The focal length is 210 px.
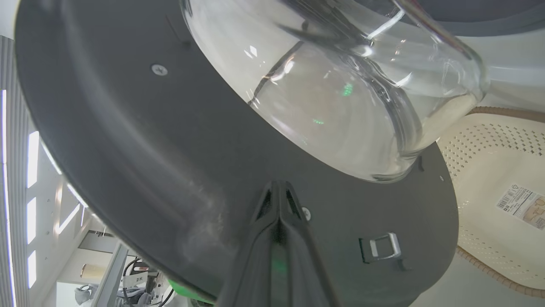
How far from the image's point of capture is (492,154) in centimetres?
39.9

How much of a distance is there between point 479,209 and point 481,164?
0.323ft

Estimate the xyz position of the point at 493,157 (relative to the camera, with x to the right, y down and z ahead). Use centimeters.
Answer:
(45.8, 1.0, 40.4)

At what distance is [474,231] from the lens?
0.412 meters

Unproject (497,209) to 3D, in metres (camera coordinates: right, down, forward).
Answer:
(0.464, 0.116, 0.397)

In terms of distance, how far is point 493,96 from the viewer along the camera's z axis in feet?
0.989

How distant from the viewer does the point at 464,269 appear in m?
0.412

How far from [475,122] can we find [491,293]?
1.059 feet

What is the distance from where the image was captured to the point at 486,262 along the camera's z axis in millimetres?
330

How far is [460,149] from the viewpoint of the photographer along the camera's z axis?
398mm

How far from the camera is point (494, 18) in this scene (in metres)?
0.239

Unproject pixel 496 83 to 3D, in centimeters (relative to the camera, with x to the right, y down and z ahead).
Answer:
(31.8, -9.8, 27.2)

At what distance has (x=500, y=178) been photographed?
0.411 metres

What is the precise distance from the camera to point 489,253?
0.356 metres
